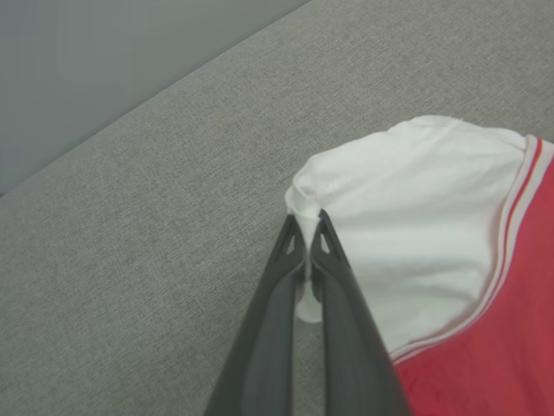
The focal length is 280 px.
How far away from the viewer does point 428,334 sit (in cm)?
14.2

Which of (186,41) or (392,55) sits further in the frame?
(186,41)

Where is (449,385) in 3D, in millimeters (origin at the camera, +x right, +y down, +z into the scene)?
(88, 91, 137)

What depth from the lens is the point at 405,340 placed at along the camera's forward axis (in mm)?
141

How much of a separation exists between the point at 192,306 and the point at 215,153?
0.317ft

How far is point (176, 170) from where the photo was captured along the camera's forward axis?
19.2 centimetres

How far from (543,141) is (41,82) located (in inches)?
20.18

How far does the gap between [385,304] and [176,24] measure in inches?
15.58

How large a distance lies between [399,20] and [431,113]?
9.4cm

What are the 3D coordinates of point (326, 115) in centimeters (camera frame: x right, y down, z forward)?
(3.4, -6.3, 18.7)

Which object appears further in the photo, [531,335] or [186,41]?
[186,41]

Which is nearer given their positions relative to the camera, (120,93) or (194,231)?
(194,231)

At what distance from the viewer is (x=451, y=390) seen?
0.136 m

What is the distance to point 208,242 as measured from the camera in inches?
6.77

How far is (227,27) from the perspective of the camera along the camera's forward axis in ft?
1.240

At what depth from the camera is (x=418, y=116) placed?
177mm

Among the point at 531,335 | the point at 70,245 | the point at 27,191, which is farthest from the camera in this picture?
the point at 27,191

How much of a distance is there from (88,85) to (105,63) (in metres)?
0.042

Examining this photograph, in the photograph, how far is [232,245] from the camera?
0.169 metres

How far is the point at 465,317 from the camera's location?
0.463 feet

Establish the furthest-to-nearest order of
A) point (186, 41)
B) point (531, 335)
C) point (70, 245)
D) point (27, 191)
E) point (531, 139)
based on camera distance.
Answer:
point (186, 41) > point (27, 191) > point (70, 245) > point (531, 139) > point (531, 335)

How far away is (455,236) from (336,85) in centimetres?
12.7

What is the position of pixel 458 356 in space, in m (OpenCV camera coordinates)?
(0.094, 0.077, 0.139)
